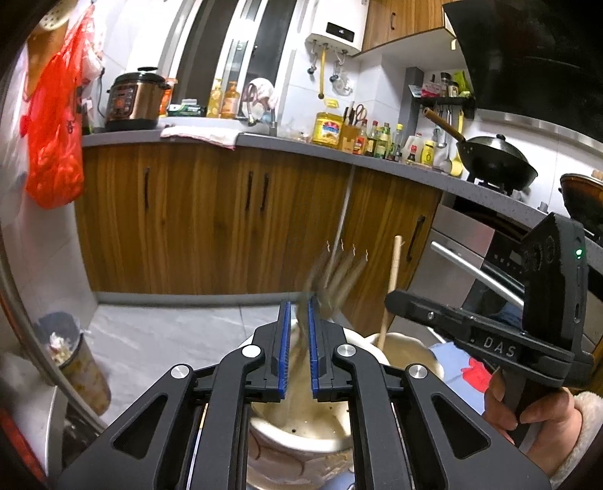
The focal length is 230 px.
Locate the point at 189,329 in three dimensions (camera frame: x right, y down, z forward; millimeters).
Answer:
(-489, 347, 885)

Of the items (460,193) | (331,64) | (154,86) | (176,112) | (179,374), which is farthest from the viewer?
(331,64)

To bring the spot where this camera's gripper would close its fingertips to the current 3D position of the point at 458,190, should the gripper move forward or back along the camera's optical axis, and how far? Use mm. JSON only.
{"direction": "forward", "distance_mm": 346}

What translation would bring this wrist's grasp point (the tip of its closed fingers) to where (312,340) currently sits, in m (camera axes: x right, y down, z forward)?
(0.004, 0.001, -0.044)

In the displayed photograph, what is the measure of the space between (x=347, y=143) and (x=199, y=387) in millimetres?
1417

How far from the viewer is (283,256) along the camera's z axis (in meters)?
1.035

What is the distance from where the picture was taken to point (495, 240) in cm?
40.8

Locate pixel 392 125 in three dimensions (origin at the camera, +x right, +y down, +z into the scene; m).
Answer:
(0.571, -0.781, 1.239)

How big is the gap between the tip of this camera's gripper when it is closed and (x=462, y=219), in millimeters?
569

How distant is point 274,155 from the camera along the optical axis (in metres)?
0.826

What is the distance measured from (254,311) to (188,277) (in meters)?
0.363

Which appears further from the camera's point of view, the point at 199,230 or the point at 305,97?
the point at 305,97

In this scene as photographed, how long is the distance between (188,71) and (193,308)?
1441 millimetres

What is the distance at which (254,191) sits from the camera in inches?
33.97

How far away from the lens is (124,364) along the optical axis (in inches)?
23.81

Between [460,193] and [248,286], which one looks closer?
[460,193]

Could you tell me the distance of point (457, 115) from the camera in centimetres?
87.1

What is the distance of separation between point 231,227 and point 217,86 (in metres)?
0.970

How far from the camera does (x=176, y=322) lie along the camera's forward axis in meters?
0.898

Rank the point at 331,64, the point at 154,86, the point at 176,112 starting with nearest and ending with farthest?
the point at 154,86
the point at 176,112
the point at 331,64

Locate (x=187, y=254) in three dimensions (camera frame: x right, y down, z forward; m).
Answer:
(-0.470, 0.020, 0.873)

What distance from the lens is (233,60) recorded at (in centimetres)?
109.9

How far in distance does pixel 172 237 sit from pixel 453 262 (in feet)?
3.127

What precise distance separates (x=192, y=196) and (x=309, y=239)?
1.764 ft

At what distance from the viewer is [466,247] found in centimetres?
49.1

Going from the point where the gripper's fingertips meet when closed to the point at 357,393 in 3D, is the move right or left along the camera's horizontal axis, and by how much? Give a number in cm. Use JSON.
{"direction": "right", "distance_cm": 1.7}

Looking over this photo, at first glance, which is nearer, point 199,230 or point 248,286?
point 199,230
